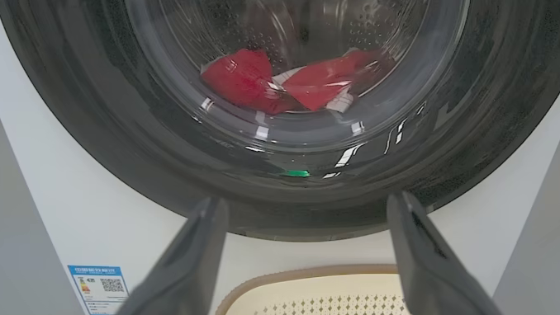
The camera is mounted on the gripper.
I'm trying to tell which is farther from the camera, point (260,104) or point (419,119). Point (260,104).
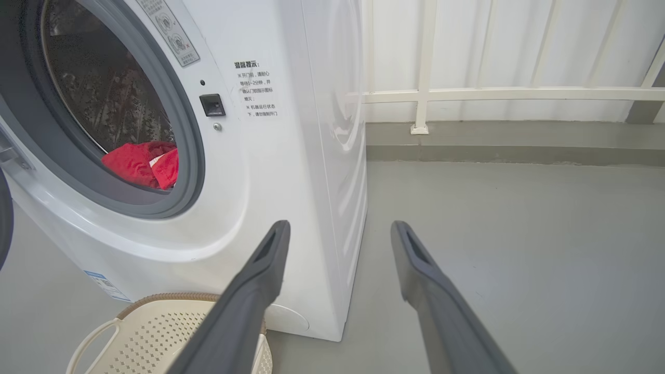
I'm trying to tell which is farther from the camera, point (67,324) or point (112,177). Point (67,324).
